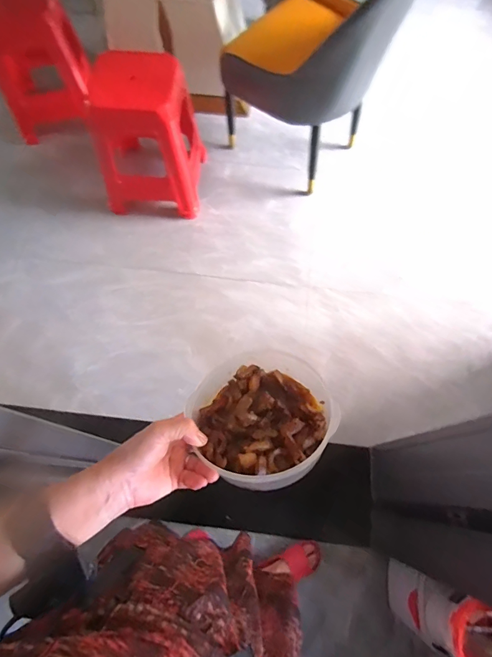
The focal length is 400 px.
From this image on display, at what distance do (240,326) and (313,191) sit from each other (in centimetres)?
74.3

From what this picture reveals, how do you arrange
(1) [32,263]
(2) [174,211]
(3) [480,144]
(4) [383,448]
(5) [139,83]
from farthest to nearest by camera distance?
(3) [480,144] > (2) [174,211] > (1) [32,263] > (5) [139,83] > (4) [383,448]

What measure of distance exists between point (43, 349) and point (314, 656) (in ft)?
4.547

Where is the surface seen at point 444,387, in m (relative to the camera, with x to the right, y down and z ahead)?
(0.765, 0.226, 1.523)

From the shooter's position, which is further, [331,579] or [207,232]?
[207,232]

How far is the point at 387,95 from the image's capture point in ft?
6.833

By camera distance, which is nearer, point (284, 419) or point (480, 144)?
point (284, 419)

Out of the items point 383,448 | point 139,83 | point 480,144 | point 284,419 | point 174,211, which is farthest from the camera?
point 480,144

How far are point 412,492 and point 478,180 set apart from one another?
1.671 metres

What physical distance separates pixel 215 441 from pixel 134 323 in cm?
117.6

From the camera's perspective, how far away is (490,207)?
1907 millimetres

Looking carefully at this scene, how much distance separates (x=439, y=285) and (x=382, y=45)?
92.8 centimetres

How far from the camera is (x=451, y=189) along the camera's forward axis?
77.00 inches

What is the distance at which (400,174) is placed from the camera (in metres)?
1.955

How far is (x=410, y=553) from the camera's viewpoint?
110.1 cm

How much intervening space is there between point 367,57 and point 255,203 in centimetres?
72.4

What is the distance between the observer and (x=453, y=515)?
0.837 m

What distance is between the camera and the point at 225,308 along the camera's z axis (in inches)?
61.12

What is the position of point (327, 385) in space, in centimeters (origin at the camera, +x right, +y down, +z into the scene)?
(30.8, 21.4, 148.7)

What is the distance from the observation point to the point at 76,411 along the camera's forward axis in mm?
1467

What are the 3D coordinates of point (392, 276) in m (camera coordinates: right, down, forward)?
(0.634, -0.225, 1.710)

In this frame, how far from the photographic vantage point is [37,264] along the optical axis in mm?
1627

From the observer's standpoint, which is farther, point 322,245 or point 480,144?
point 480,144
